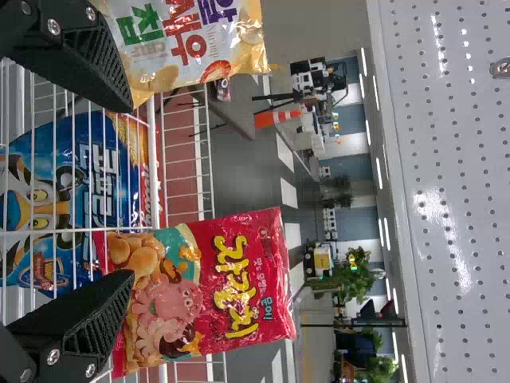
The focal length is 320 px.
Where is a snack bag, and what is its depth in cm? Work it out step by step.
Location: (211, 293)
Endpoints: (187, 224), (206, 353)
Apparent span = √((206 − 187)² + (353 − 224)²) = 130 px
Physical span ≈ 15.9 cm
Depth = focal length × physical span / apparent span = 320 × 15.9 / 130 = 39.1 cm
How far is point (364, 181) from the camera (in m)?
7.59
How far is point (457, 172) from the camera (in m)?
0.36
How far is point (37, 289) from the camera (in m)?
0.42
